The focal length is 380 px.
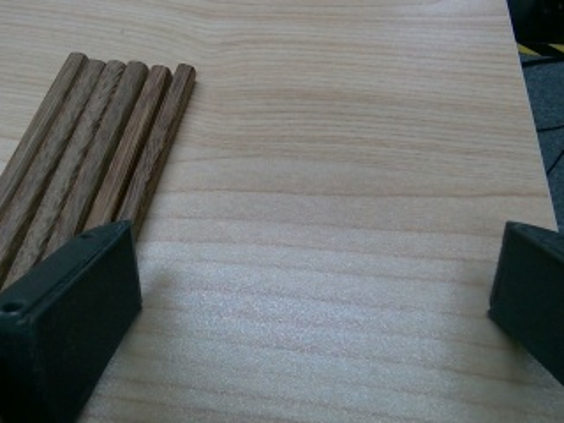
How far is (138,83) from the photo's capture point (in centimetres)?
12.5

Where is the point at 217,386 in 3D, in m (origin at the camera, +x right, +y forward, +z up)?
(-0.015, 0.089, -0.041)

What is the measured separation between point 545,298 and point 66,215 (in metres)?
0.112

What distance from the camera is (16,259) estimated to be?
9.7 centimetres

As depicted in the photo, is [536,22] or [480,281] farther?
[536,22]

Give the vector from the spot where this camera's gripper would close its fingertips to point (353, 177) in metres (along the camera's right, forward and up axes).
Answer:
(0.013, 0.003, 0.017)

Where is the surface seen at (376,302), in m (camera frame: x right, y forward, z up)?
(0.024, 0.098, -0.023)

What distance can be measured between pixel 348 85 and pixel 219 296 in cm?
8.3

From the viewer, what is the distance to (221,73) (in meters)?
0.135

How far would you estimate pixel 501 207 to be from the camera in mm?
110

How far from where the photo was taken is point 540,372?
90mm

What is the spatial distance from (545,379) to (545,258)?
39 millimetres

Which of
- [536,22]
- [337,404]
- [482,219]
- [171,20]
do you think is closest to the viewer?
[337,404]

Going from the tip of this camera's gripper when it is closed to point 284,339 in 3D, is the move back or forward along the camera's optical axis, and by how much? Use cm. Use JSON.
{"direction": "back", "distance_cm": 1.9}

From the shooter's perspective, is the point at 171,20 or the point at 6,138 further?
the point at 171,20

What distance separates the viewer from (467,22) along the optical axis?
0.147 meters

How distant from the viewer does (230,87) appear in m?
0.132

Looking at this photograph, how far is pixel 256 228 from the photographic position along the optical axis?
107mm

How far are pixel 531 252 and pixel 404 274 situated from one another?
3.4 centimetres

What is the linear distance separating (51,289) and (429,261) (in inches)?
3.43

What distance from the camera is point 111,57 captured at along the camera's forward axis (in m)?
0.139

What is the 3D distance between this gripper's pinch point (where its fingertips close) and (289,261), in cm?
1.3

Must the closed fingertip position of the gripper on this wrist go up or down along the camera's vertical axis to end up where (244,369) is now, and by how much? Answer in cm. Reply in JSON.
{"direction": "down", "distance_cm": 3.1}

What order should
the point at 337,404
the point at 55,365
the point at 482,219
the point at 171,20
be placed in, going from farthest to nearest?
the point at 171,20
the point at 482,219
the point at 337,404
the point at 55,365

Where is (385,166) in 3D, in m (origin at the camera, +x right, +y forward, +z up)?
(0.031, 0.117, 0.014)

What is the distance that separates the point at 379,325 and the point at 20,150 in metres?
0.113
